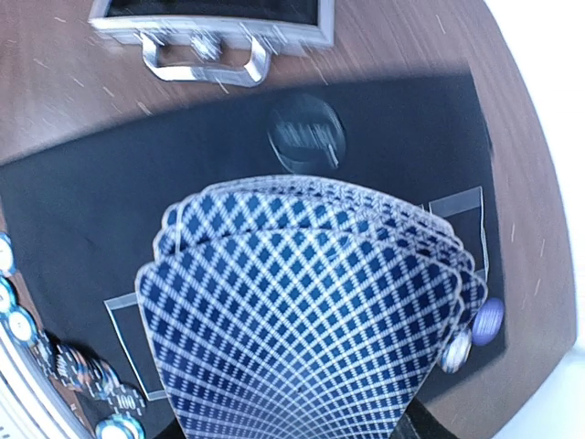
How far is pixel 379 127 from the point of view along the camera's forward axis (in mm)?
273

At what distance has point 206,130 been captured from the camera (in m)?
0.240

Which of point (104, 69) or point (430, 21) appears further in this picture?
point (430, 21)

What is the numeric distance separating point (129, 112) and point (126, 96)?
1.6cm

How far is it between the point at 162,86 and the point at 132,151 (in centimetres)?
6.2

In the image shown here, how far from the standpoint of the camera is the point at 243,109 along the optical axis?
0.811ft

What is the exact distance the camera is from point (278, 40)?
0.233m

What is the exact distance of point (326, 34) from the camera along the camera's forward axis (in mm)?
235

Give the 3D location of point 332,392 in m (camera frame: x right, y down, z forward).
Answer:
(0.008, 0.038, 0.060)

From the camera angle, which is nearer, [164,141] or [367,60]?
[164,141]

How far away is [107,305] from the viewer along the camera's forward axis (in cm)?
22.2

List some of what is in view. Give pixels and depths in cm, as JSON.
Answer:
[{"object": "fanned playing cards", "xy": [302, 312], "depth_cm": 5.5}]

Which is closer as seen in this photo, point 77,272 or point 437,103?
point 77,272

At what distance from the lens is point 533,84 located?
344 mm

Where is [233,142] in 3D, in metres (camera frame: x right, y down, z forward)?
(-0.052, -0.062, 0.246)

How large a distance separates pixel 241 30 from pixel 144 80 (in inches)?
3.70

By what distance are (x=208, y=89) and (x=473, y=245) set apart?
31.0cm

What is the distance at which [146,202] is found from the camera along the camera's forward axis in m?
0.230
